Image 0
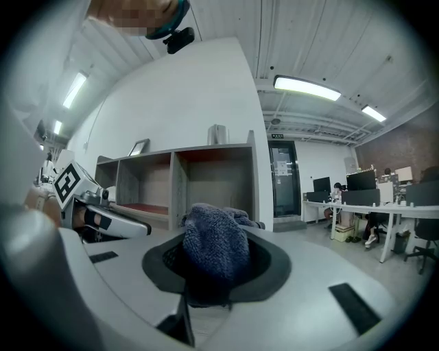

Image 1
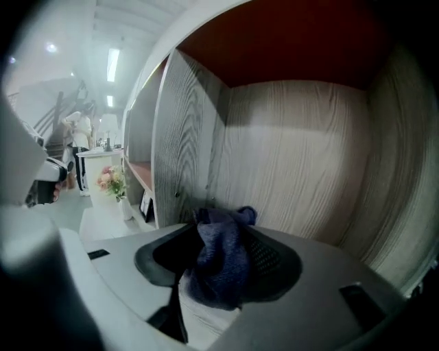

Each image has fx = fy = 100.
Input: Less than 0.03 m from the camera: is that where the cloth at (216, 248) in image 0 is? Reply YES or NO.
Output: NO
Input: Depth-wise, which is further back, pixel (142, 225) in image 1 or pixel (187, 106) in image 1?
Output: pixel (142, 225) in image 1
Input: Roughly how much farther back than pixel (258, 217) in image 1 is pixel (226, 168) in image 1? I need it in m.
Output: 0.04 m
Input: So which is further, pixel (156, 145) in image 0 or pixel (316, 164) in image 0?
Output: pixel (316, 164) in image 0
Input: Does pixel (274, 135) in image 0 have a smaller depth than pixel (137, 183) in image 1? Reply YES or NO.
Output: NO
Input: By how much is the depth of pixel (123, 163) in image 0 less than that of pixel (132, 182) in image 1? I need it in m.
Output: 0.12 m
